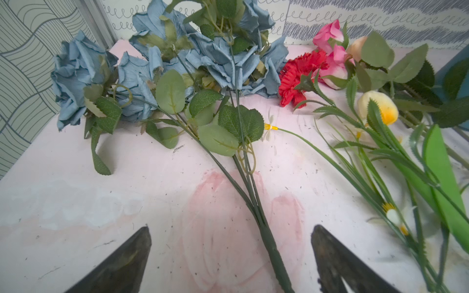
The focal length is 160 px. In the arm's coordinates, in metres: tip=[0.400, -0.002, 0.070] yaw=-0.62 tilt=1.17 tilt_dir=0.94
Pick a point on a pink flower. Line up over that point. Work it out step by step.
Pink flower: at (336, 59)
Spot straight below the gripper: (230, 251)
Gap right in the picture ≈ 0.150 m
Gap up in the picture ≈ 0.210 m
Picture right, in the arm's axes = (cos(yaw), sin(yaw)) = (cos(-0.62), sin(-0.62)) = (0.814, -0.581)
Picture up, in the arm's axes = (-sin(yaw), cos(yaw)) = (0.581, 0.814)
Move = gap right × picture right + gap up × picture up = 0.150 × (0.814, -0.581) + 0.210 × (0.581, 0.814) = (0.244, 0.084) m
Target = tip + move = (0.400, -0.002) + (0.244, 0.084) = (0.644, 0.082) m
Distance to move = √(0.244² + 0.084²) = 0.258 m
Lined up before moving (within 0.02 m)? 0.258 ≥ 0.02, so no
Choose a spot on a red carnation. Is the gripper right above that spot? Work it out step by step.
Red carnation: at (303, 65)
Spot straight below the gripper: (230, 251)
Gap right in the picture ≈ 0.089 m
Gap up in the picture ≈ 0.173 m
Picture right, in the arm's axes = (cos(yaw), sin(yaw)) = (cos(-0.62), sin(-0.62)) = (0.814, -0.581)
Picture up, in the arm's axes = (-sin(yaw), cos(yaw)) = (0.581, 0.814)
Move = gap right × picture right + gap up × picture up = 0.089 × (0.814, -0.581) + 0.173 × (0.581, 0.814) = (0.173, 0.089) m
Target = tip + move = (0.400, -0.002) + (0.173, 0.089) = (0.573, 0.087) m
Distance to move = √(0.173² + 0.089²) = 0.195 m
Lined up (within 0.02 m)? 0.195 ≥ 0.02, so no
